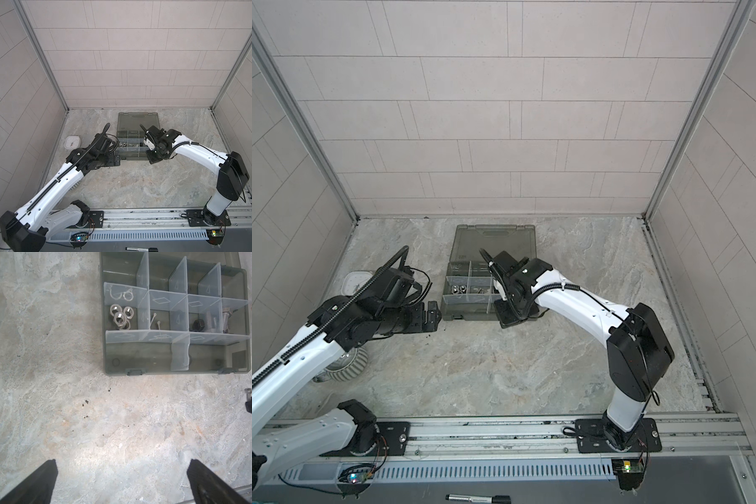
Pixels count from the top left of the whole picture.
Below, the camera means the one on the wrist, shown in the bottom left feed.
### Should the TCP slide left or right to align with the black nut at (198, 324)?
right

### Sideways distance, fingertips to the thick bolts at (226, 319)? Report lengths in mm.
224 right

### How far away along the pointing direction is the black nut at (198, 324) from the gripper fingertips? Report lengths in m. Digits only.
0.256

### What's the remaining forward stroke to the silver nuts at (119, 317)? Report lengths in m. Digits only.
0.225

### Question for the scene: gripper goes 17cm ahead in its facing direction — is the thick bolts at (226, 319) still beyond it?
yep

